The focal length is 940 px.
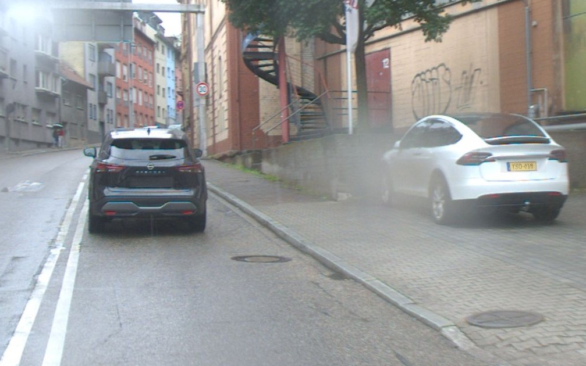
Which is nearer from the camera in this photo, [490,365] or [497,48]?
[490,365]

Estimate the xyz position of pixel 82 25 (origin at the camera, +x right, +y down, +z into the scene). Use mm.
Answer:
(-9525, -6823, 43274)

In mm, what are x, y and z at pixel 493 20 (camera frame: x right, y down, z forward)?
(5536, -4288, 25546)

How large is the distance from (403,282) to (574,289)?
1.84 meters

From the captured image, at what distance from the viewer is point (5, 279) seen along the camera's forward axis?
438 inches

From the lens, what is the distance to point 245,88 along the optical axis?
36.5m

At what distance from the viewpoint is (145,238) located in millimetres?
15300

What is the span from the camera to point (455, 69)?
2745 centimetres

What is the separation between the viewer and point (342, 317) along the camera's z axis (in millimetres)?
8869

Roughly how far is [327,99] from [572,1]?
9.49 m

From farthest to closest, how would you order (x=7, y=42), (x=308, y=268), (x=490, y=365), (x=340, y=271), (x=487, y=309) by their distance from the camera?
(x=7, y=42) → (x=308, y=268) → (x=340, y=271) → (x=487, y=309) → (x=490, y=365)

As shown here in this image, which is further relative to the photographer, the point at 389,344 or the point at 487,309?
the point at 487,309

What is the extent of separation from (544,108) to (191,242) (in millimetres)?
12374

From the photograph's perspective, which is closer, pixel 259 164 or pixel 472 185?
pixel 472 185

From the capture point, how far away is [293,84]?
121 ft

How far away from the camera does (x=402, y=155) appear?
16833mm

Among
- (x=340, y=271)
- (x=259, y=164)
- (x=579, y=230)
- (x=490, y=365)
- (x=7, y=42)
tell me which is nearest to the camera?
(x=490, y=365)

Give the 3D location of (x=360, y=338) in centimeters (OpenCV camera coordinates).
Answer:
(57, 125, 791)

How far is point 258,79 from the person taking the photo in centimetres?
3650

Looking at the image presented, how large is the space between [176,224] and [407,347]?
23.5 feet

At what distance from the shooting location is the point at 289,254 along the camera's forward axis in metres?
13.7

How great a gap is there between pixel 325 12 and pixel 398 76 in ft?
34.4

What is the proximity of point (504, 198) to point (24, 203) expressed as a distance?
12547 millimetres
